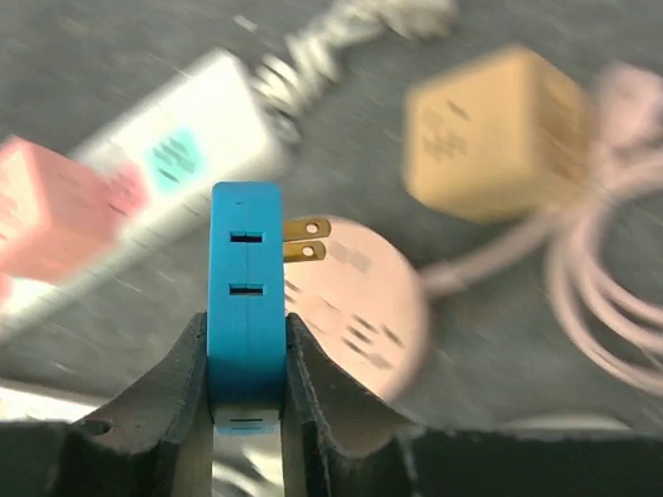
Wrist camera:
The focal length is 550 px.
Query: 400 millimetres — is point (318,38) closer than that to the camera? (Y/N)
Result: Y
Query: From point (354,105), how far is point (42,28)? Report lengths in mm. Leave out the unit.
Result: 290
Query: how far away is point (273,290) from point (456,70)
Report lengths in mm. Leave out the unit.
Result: 242
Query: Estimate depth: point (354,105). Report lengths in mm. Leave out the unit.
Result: 330
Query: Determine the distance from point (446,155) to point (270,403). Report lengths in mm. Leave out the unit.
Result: 164
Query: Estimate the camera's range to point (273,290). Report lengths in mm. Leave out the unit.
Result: 116
